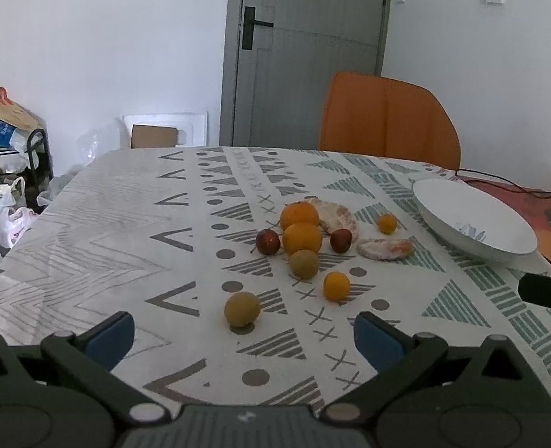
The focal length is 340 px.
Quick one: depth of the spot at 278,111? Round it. ~6 feet.
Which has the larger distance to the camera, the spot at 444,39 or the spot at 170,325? The spot at 444,39.
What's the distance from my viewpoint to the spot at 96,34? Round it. ~4 feet.
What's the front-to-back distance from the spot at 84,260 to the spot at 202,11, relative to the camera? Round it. ~4 feet.
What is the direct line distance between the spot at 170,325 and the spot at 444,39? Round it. ~5 feet.
